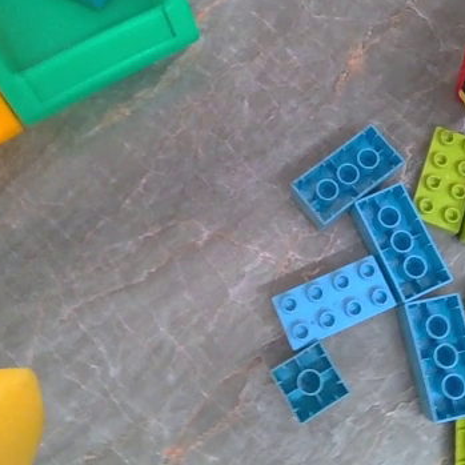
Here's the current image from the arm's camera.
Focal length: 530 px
Tell me the distance from the camera to the blue bricks at (347, 299). [m] Roughly is fine.
0.29 m.
